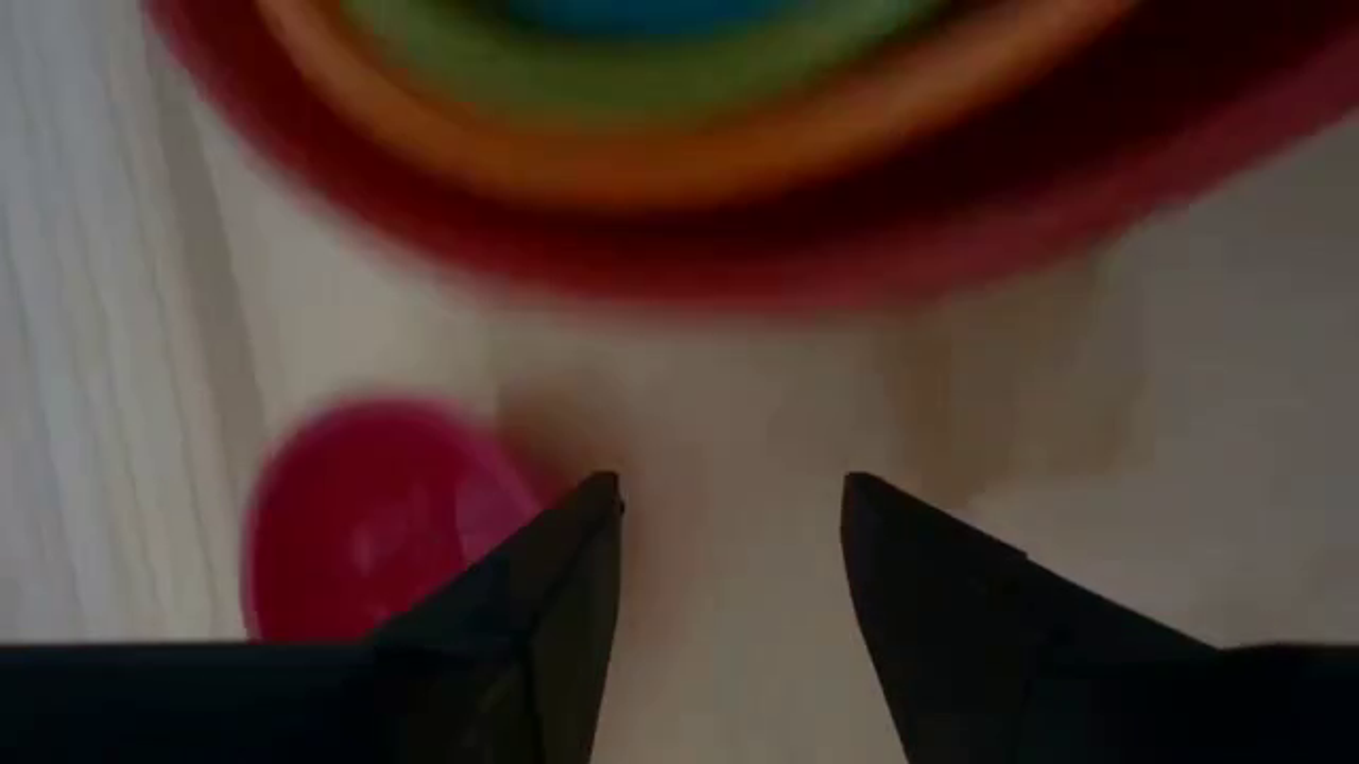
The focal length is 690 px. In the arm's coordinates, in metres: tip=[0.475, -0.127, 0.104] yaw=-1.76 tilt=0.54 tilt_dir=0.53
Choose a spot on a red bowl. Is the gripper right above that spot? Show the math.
Red bowl: at (744, 264)
Going straight down, the gripper lands at: (842, 470)
Gap right in the picture ≈ 0.005 m, after correcting for the viewing angle (in raw pixels, the point is left of the landing spot)
Gap up in the picture ≈ 0.036 m
Picture right, in the arm's axes = (cos(yaw), sin(yaw)) = (cos(-1.76), sin(-1.76)) = (-0.188, -0.982)
Picture up, in the arm's axes = (-sin(yaw), cos(yaw)) = (0.982, -0.188)
Move = gap right · picture right + gap up · picture up = 0.005 · (-0.188, -0.982) + 0.036 · (0.982, -0.188) = (0.034, -0.012) m
Target = tip + move = (0.475, -0.127) + (0.034, -0.012) = (0.509, -0.139) m
Distance to move = √(0.034² + (-0.012)²) = 0.036 m
Lined up (within 0.02 m)? 0.036 ≥ 0.02, so no
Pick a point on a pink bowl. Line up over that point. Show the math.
Pink bowl: at (372, 521)
Going straight down, the gripper lands at: (842, 470)
Gap right in the picture ≈ -0.150 m
Gap up in the picture ≈ -0.018 m
Picture right, in the arm's axes = (cos(yaw), sin(yaw)) = (cos(-1.76), sin(-1.76)) = (-0.188, -0.982)
Picture up, in the arm's axes = (-sin(yaw), cos(yaw)) = (0.982, -0.188)
Move = gap right · picture right + gap up · picture up = -0.150 · (-0.188, -0.982) + (-0.018) · (0.982, -0.188) = (0.011, 0.151) m
Target = tip + move = (0.475, -0.127) + (0.011, 0.151) = (0.486, 0.024) m
Distance to move = √(0.011² + 0.151²) = 0.151 m
Lined up to begin with (within 0.02 m)? 0.151 ≥ 0.02, so no
